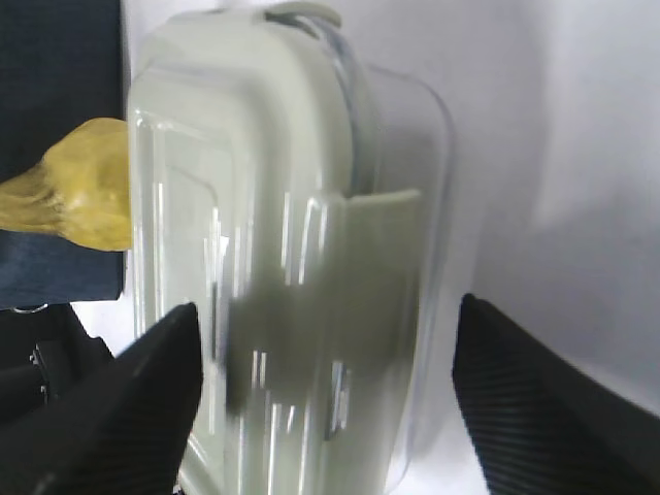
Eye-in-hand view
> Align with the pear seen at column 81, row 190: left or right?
Pretty sure it's left.
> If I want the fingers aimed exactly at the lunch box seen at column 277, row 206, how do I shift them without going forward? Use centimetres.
Move 0.9 centimeters left and 3.8 centimeters up.
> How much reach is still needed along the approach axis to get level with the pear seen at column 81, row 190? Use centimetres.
Something like 14.0 centimeters.
